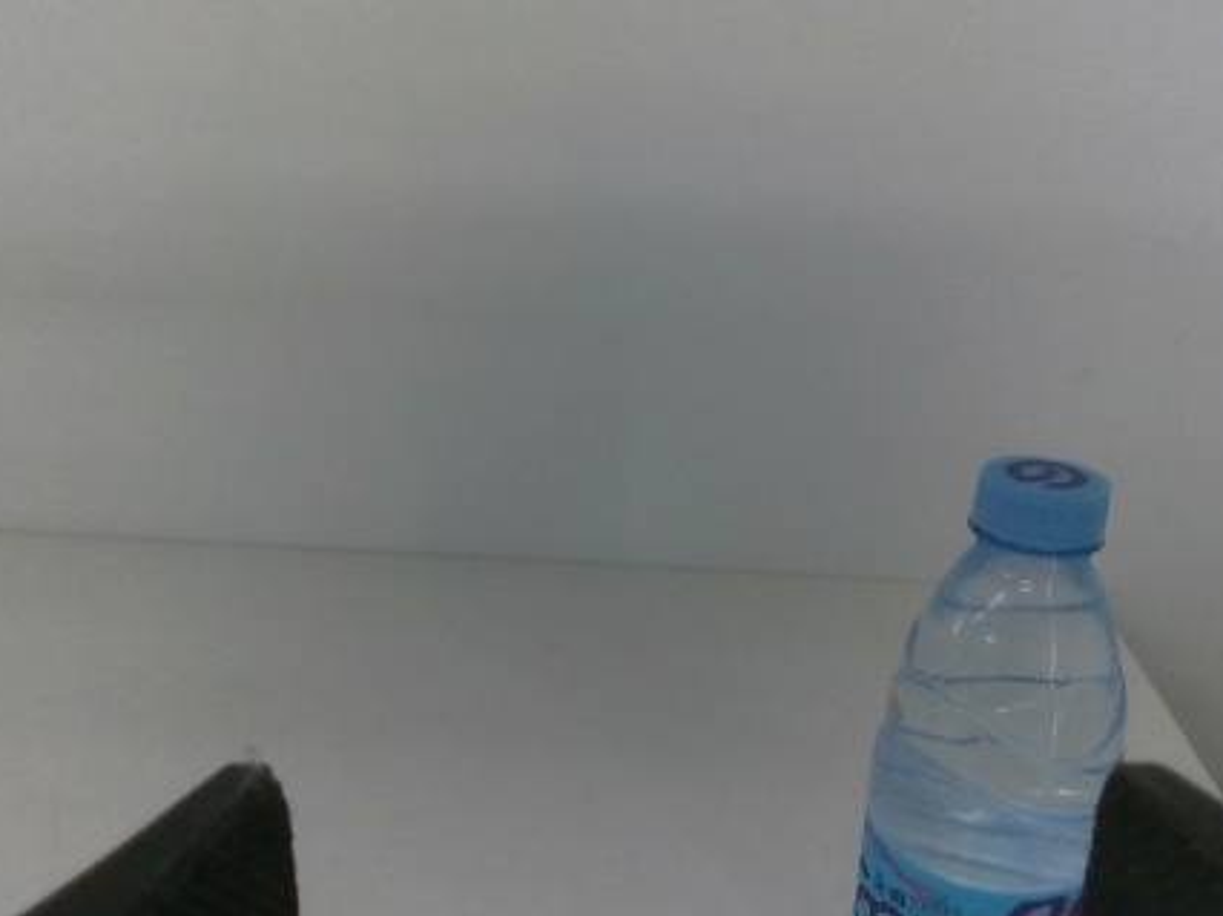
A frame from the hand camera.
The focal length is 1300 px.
Measure the width of the blue cap at 1040,498 from the image. -> 30 millimetres
What distance separates the blue cap at 1040,498 from the bottle at 997,756? -> 67 millimetres
Depth of the bottle at 997,756 from the viewer? -> 326 millimetres
